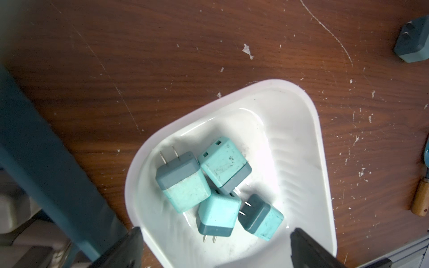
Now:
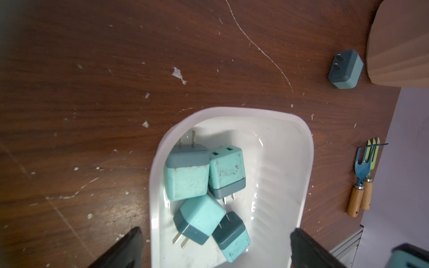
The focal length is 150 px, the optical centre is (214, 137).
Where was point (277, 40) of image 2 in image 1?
[338, 13]
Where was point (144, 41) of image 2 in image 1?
[222, 22]
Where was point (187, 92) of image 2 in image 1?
[253, 67]
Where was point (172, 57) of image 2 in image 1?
[243, 35]
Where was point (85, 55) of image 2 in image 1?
[182, 36]
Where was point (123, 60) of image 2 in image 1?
[207, 39]
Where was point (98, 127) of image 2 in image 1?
[186, 96]
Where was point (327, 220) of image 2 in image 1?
[387, 214]
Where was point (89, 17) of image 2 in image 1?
[186, 4]
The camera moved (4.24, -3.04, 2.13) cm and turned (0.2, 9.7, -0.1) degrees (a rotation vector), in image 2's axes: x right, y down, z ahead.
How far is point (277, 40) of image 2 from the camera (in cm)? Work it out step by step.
Match in image 1: (338, 13)
Lens distortion: small, but non-square pixels can throw off triangulation
Estimated depth ~ 19.4 cm
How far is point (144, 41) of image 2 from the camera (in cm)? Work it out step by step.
Match in image 1: (222, 22)
Lens distortion: small, but non-square pixels can throw off triangulation
Estimated depth ~ 12.6 cm
